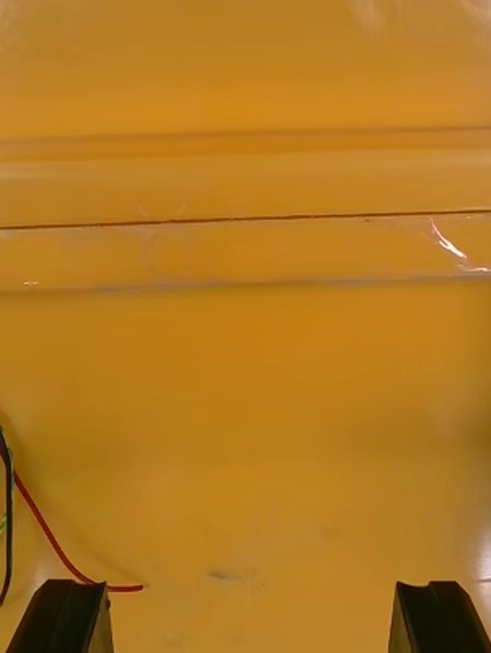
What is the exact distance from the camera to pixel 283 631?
0.26 metres

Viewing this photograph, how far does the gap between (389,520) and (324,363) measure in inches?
2.76

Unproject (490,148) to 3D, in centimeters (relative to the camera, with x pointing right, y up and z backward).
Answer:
(6.0, 4.3, -15.1)

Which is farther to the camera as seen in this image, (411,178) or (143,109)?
(143,109)

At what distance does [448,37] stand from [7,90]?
0.466ft

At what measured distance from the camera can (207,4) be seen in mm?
192

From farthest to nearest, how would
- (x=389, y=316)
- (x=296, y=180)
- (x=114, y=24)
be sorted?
(x=389, y=316) → (x=114, y=24) → (x=296, y=180)

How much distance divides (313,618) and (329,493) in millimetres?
56

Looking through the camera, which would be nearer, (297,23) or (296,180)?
(296,180)

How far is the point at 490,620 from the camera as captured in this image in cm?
26.3

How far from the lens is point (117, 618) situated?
253 mm

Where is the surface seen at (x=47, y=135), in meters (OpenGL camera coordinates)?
(-0.064, 0.062, -0.202)

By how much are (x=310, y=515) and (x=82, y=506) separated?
0.09 metres

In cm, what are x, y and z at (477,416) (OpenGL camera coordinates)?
(8.6, -3.3, -23.6)

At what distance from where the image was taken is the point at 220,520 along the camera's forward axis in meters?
0.24

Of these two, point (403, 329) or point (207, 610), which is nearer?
point (403, 329)

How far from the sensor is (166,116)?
0.661 ft

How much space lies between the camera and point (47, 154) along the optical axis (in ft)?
0.54

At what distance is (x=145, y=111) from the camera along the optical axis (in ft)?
0.66

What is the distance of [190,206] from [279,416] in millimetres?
108

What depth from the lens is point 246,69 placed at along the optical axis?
0.20 meters

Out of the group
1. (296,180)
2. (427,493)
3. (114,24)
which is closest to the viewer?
(296,180)

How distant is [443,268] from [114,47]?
12.3cm
